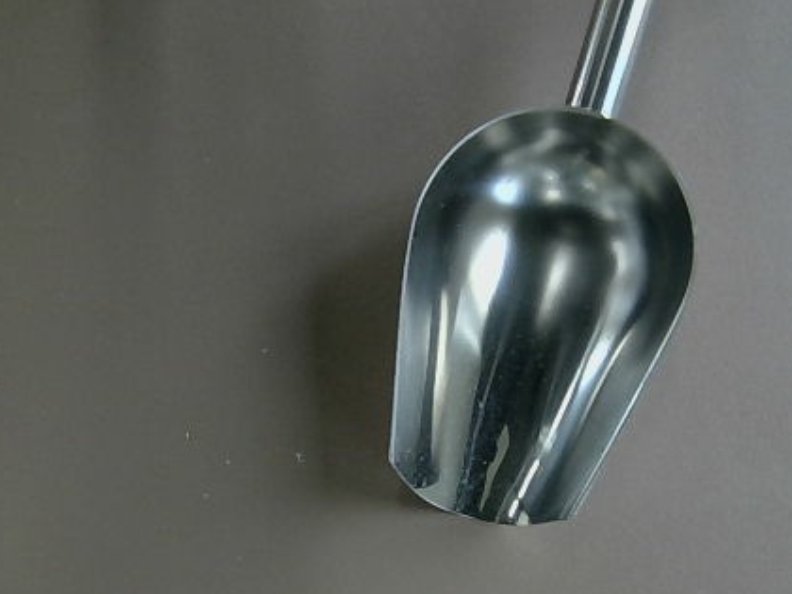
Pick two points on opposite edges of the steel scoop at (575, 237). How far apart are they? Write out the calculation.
Actual size ≈ 9.6 cm
Opposite edges: (415, 212), (691, 255)
Size in the image = √((691 - 415)² + (255 - 212)²) = 279 px
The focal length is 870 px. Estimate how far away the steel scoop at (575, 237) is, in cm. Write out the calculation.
Depth = focal length · actual size / size in the image = 870 · 9.6 / 279 = 29.9 cm
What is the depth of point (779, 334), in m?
0.338
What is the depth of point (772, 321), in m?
0.339
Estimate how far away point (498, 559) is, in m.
0.334
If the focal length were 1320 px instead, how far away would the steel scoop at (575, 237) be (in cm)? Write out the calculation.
Depth = focal length · actual size / size in the image = 1320 · 9.6 / 279 = 45.4 cm
